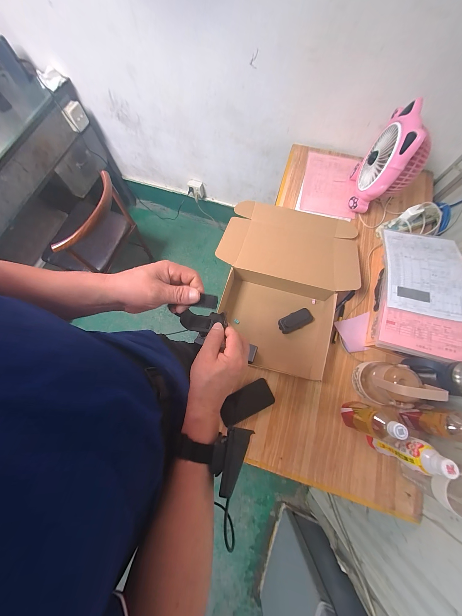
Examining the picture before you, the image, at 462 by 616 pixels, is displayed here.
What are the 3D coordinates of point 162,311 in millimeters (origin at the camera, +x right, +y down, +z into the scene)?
(-451, 25, 1389)

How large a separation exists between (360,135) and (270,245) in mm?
600

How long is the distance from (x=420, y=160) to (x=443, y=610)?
1.081 m

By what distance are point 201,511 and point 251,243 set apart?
2.233 feet

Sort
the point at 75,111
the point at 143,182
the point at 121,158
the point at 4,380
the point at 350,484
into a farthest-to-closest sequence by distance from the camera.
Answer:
the point at 143,182 → the point at 121,158 → the point at 75,111 → the point at 350,484 → the point at 4,380

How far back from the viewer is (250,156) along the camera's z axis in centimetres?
102.1

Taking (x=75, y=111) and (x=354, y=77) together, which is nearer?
(x=354, y=77)

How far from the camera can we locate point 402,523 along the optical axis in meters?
0.570

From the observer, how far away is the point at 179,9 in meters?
0.605

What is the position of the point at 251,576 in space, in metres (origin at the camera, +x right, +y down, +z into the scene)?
(0.099, 1.319, 1.032)

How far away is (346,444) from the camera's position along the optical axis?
58.3cm

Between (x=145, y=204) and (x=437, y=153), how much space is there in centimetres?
163.6

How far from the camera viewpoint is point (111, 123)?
3.436ft

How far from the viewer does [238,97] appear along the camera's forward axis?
821mm

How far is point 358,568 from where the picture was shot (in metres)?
0.654

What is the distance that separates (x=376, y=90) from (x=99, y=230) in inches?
50.13

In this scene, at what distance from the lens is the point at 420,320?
22.45 inches

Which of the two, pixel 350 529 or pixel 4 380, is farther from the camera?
pixel 350 529

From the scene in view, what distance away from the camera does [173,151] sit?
43.59 inches

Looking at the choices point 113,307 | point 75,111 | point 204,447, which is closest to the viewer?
point 204,447

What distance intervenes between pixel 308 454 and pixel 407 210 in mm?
826

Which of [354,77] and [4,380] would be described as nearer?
[4,380]

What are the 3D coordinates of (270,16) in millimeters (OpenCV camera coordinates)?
(110, -811, 584)
